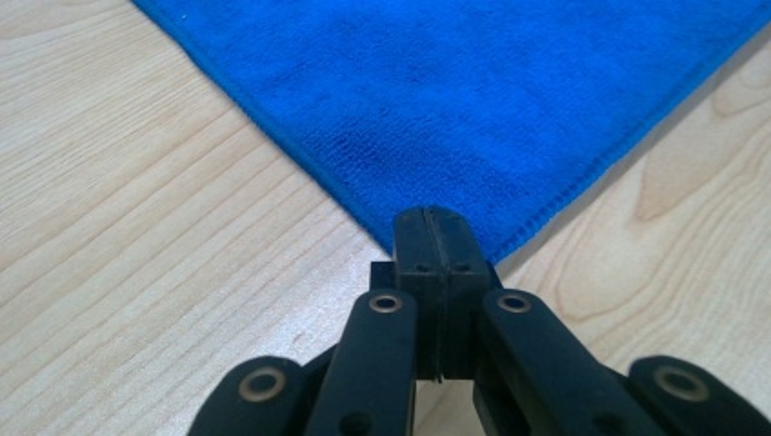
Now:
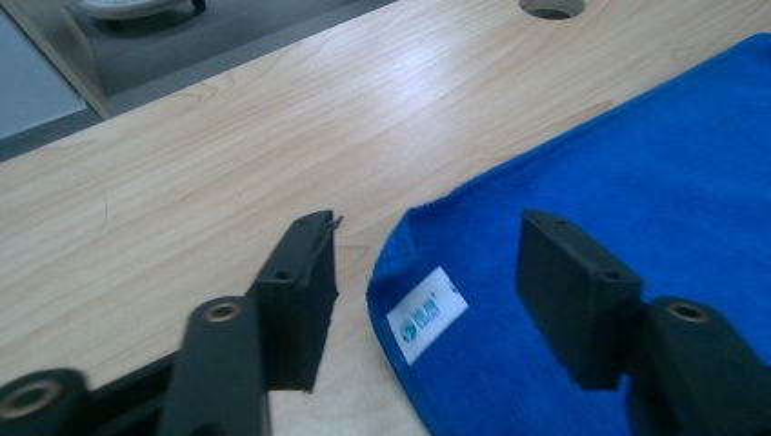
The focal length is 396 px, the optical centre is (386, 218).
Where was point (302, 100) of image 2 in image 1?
out of view
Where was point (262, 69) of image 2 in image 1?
out of view
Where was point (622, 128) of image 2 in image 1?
out of view
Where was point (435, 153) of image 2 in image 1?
out of view
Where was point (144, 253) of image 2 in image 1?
out of view
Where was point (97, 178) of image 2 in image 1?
out of view
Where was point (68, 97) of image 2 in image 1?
out of view
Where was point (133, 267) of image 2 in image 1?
out of view
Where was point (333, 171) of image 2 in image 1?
out of view
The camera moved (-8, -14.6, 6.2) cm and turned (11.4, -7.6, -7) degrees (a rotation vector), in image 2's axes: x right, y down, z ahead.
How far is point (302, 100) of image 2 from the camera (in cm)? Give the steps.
Same point in image 1: out of view, so can't triangulate
Estimated depth ≈ 25.7 cm
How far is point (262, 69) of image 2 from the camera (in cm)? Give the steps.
Same point in image 1: out of view, so can't triangulate
Estimated depth ≈ 28.0 cm
